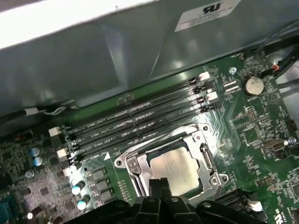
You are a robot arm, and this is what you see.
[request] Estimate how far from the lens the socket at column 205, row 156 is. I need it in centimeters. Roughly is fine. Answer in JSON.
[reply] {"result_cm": 18}
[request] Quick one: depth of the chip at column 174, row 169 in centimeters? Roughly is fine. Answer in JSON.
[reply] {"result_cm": 18}
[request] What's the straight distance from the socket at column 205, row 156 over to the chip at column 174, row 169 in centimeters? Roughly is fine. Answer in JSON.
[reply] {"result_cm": 3}
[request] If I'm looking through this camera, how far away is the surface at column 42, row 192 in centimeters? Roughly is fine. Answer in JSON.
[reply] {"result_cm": 17}
